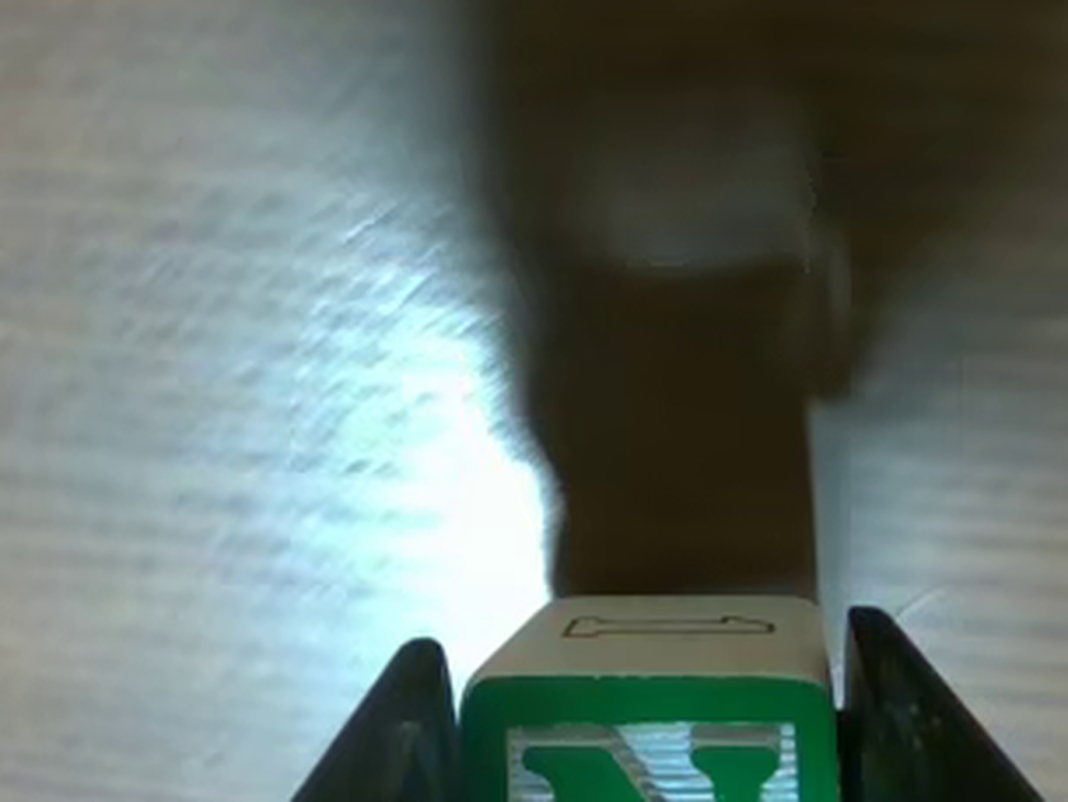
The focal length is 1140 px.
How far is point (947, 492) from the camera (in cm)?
11.7
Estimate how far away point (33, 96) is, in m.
0.106
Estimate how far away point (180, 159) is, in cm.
10.8
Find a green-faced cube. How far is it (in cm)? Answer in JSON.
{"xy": [646, 709], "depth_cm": 7.9}
